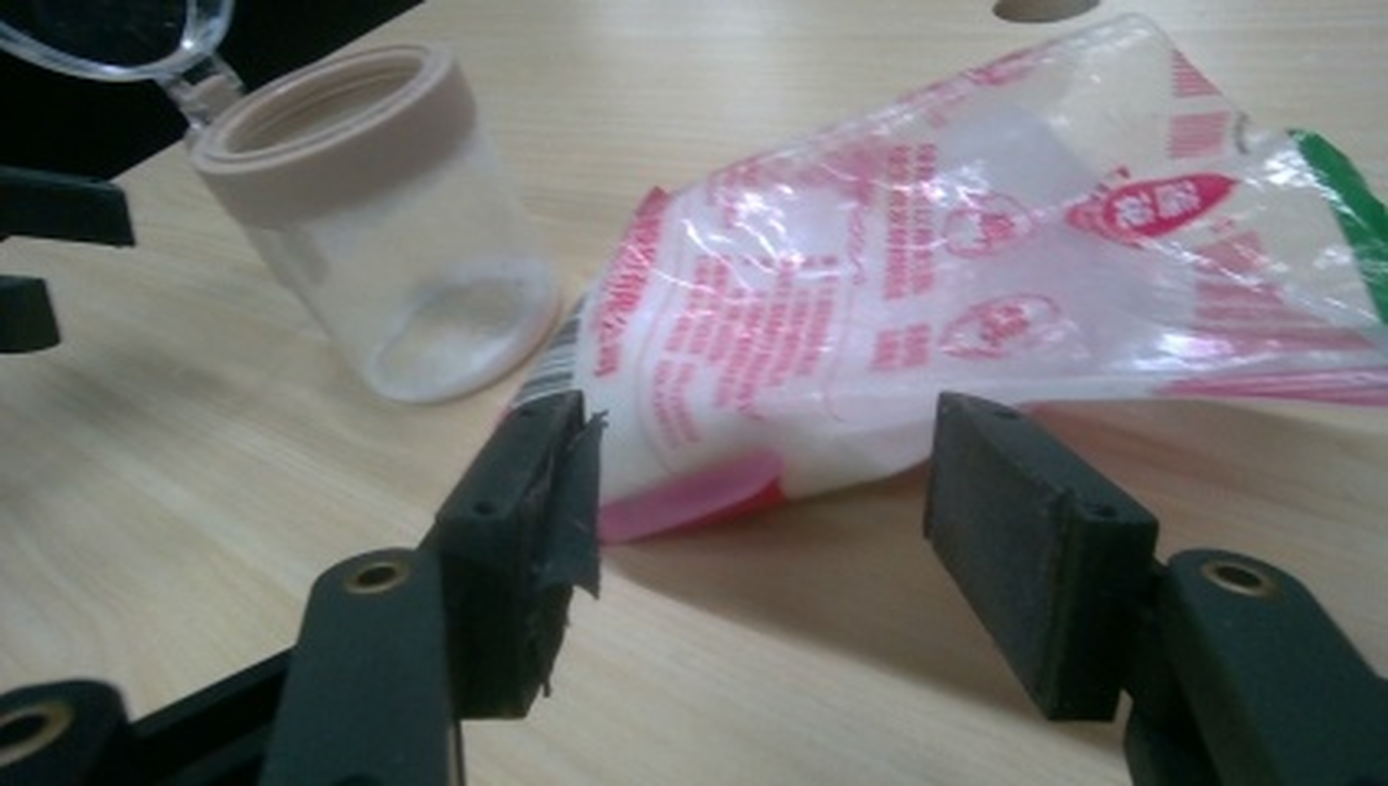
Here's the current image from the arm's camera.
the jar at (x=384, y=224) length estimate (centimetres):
11.5
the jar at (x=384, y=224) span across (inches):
2.9
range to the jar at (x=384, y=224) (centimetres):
19.8
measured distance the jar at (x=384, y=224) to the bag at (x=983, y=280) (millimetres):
157
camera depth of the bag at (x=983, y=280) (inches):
5.7
